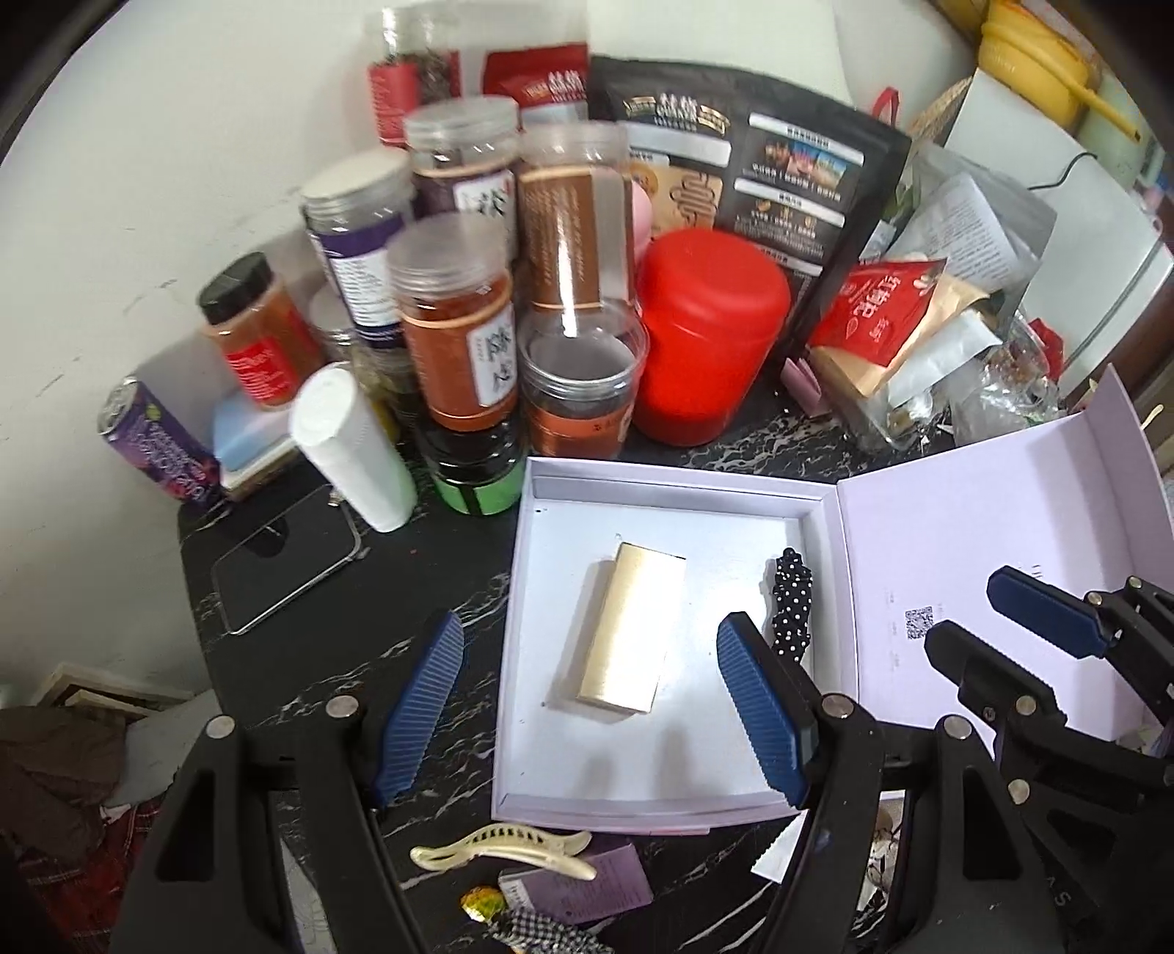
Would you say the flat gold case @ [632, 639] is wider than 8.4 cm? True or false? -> false
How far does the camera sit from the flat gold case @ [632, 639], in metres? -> Roughly 0.256 m.
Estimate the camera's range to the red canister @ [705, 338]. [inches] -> Roughly 10.0 in.
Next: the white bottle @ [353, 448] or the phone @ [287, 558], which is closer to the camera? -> The white bottle is nearer.
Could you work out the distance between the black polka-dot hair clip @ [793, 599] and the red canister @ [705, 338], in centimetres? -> It comes to 18.5 cm.
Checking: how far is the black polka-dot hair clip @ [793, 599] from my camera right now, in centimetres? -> Somewhere near 28.6 cm.
